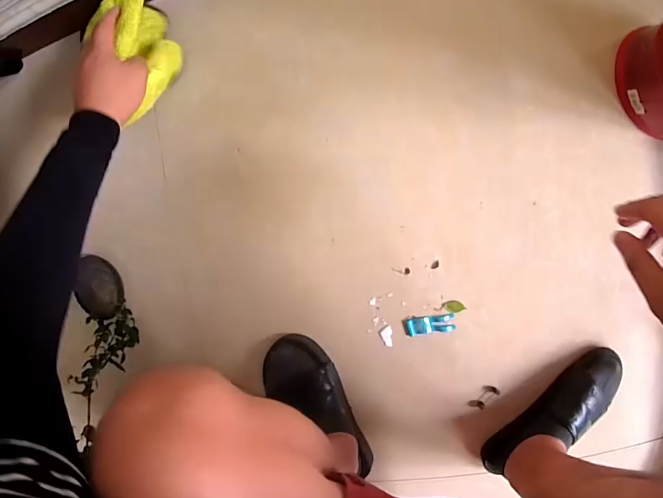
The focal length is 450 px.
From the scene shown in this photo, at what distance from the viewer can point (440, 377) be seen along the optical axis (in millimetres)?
604

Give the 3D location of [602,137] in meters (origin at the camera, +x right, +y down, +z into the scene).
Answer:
(0.361, -0.150, 0.502)

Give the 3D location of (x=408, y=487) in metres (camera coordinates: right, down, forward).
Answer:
(0.130, 0.395, 0.659)

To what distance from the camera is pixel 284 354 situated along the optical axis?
618 mm

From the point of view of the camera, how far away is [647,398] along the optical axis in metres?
0.596

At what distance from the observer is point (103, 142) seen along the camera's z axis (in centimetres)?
38.7

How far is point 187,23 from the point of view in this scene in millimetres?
533

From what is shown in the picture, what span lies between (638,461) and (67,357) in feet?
3.291

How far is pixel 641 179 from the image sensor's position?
1.644 feet

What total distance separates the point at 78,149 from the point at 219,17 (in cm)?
28.7

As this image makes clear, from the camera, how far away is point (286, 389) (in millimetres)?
609

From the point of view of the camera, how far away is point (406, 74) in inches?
20.57

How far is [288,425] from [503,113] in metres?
0.439

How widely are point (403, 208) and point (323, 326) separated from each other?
196mm

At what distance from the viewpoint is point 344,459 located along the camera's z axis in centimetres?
53.7

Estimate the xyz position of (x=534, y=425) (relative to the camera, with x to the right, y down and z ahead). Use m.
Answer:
(0.298, 0.255, 0.566)

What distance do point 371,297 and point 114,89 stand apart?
40.7cm
